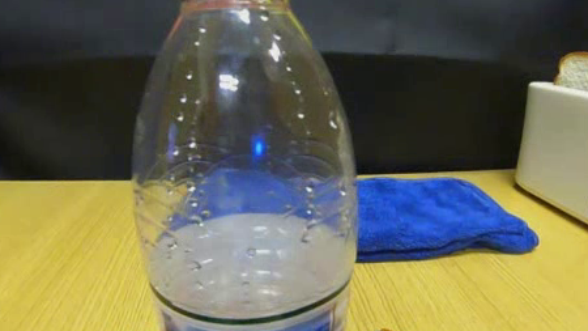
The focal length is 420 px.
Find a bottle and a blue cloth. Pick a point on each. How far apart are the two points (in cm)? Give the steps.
Bottle: at (245, 169), depth ≈ 8.9 cm
Blue cloth: at (424, 215), depth ≈ 35.9 cm
Difference in the image plane ≈ 15.3 cm
Depth difference = 35.9 - 8.9 = 27.0 cm
Distance = sqrt(difference in the image plane^2 + depth difference^2) = sqrt(15.3^2 + 27.0^2) = 31.0 cm
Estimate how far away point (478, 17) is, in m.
0.43
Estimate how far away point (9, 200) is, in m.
0.45
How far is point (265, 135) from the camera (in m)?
0.09
